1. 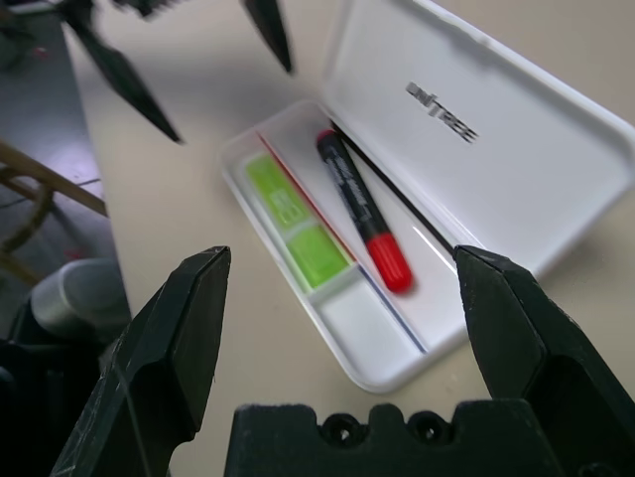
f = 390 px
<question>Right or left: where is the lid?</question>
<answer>right</answer>
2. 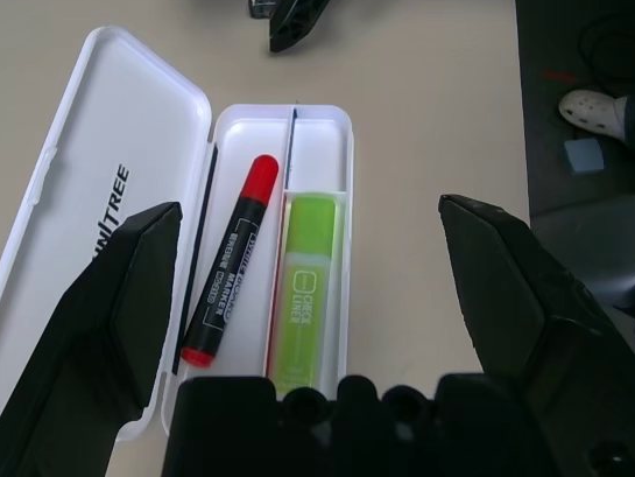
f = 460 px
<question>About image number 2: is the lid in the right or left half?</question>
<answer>left</answer>
